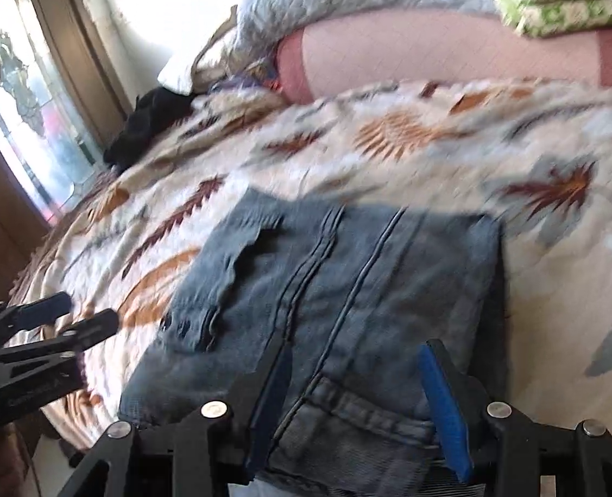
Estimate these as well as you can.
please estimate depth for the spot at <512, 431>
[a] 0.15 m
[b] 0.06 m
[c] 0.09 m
b
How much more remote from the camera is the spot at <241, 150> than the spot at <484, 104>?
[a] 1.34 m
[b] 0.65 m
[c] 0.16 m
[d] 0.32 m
c
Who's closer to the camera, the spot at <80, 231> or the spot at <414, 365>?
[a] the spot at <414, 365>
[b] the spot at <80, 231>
a
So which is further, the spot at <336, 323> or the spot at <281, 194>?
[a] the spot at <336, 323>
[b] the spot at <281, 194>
b
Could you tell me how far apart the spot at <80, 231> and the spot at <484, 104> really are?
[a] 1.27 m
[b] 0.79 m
b
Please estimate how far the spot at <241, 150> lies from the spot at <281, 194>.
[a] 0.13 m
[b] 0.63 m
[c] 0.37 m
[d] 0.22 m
d
